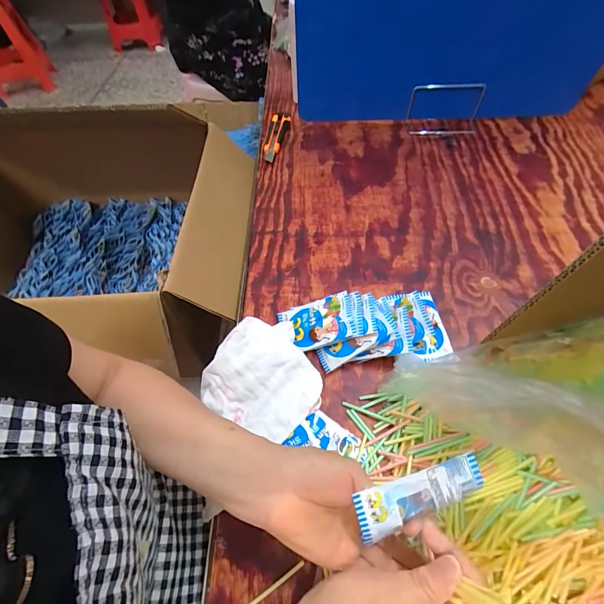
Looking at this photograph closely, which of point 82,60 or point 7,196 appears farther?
point 82,60

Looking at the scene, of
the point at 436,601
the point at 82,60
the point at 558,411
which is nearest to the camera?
the point at 436,601

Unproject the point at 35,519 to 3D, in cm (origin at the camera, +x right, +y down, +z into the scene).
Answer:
(-15.2, 12.4, 19.1)

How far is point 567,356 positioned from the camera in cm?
35.0

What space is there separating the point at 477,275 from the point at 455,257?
44mm

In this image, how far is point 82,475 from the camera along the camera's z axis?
0.209 metres

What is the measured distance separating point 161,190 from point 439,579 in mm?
818

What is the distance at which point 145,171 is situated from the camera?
74.7cm

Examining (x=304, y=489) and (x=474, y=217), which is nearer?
(x=304, y=489)

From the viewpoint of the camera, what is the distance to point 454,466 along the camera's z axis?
0.874 feet

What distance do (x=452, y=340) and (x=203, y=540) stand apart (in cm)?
37.8

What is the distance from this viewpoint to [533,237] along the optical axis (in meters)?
0.551

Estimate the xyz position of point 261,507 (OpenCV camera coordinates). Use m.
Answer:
(-0.030, 0.152, 0.248)

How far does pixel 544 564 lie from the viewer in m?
0.285

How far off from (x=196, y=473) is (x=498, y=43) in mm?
726

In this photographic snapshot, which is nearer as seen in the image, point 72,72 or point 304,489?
point 304,489

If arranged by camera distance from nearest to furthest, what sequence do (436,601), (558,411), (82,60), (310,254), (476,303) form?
(436,601) → (558,411) → (476,303) → (310,254) → (82,60)

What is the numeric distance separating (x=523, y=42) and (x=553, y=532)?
691mm

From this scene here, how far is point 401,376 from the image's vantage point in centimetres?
38.1

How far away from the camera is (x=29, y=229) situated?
77.7 centimetres

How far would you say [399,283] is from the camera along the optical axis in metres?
0.506

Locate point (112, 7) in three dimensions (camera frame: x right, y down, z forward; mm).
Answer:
(-1128, -1748, 1990)

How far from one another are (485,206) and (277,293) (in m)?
0.410
